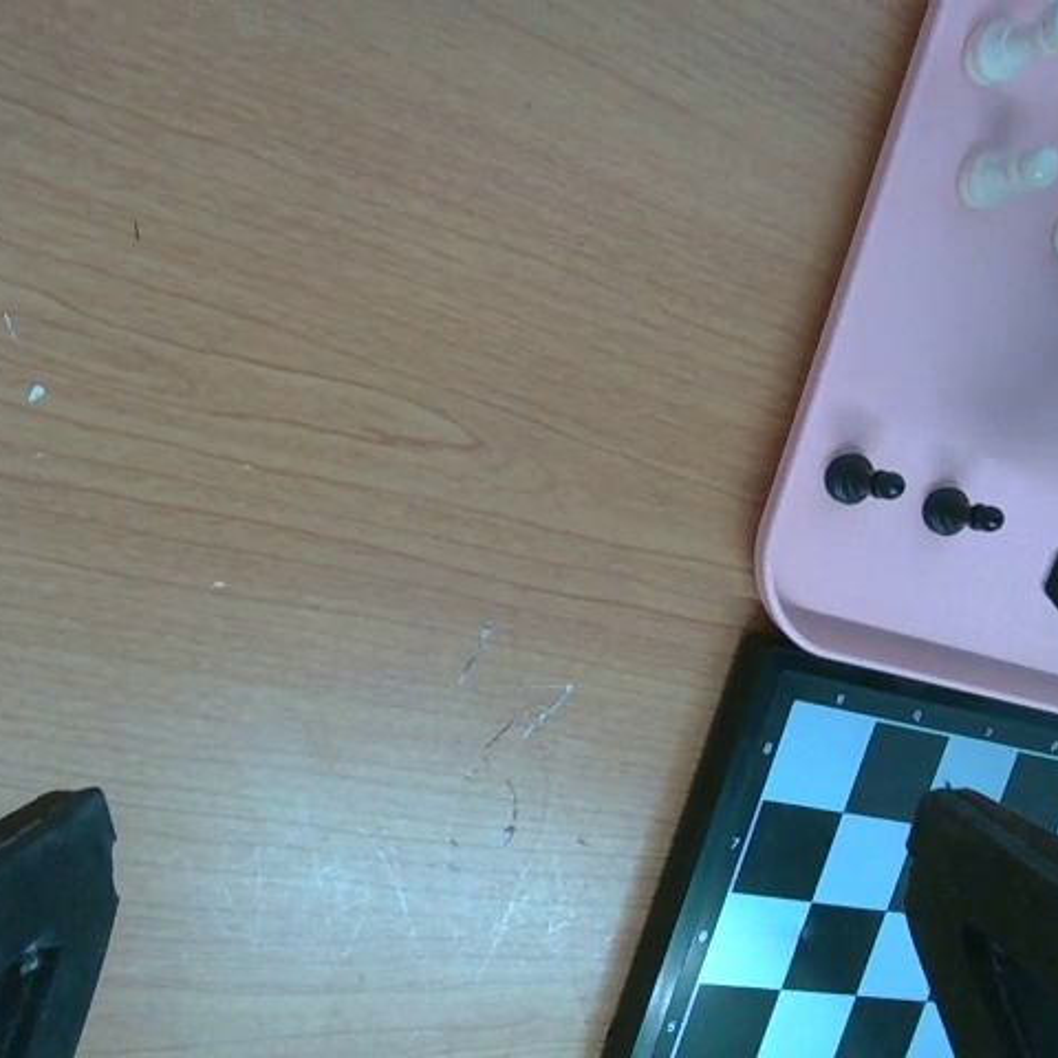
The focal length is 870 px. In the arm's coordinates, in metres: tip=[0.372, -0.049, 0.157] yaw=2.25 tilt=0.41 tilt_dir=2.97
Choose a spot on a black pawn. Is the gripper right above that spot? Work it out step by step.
Black pawn: at (854, 479)
Spot straight below the gripper: (344, 577)
Offset right in the image ≈ 0.152 m
Offset up in the image ≈ 0.023 m
Image right, in the arm's axes = (cos(yaw), sin(yaw)) = (cos(2.25), sin(2.25)) = (-0.628, 0.778)
Image up, in the arm's axes = (-sin(yaw), cos(yaw)) = (-0.778, -0.628)
Move = offset right * image right + offset up * image up = 0.152 * (-0.628, 0.778) + 0.023 * (-0.778, -0.628) = (-0.113, 0.104) m
Goal = tip + move = (0.372, -0.049) + (-0.113, 0.104) = (0.259, 0.055) m
Length of the move = sqrt((-0.113)^2 + 0.104^2) = 0.154 m
Lined up (within 0.02 m)? 0.154 >= 0.02, so no
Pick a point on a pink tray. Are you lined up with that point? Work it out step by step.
Pink tray: at (1006, 373)
Spot straight below the gripper: (344, 577)
Offset right in the image ≈ 0.214 m
Offset up in the image ≈ 0.053 m
Image right, in the arm's axes = (cos(yaw), sin(yaw)) = (cos(2.25), sin(2.25)) = (-0.628, 0.778)
Image up, in the arm's axes = (-sin(yaw), cos(yaw)) = (-0.778, -0.628)
Move = offset right * image right + offset up * image up = 0.214 * (-0.628, 0.778) + 0.053 * (-0.778, -0.628) = (-0.176, 0.133) m
Goal = tip + move = (0.372, -0.049) + (-0.176, 0.133) = (0.196, 0.084) m
Length of the move = sqrt((-0.176)^2 + 0.133^2) = 0.221 m
Lined up (within 0.02 m)? 0.221 >= 0.02, so no
